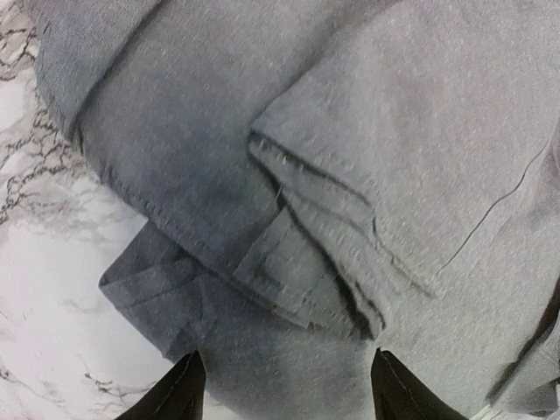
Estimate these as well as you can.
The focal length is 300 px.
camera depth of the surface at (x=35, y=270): 0.095 m
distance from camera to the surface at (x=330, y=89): 0.093 m
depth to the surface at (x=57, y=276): 0.097 m
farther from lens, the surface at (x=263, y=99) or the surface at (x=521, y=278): the surface at (x=521, y=278)
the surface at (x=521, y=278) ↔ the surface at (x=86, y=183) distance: 0.214 m
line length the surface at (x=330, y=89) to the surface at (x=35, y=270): 0.141 m
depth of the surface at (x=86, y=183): 0.094 m
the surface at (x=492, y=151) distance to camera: 0.106 m
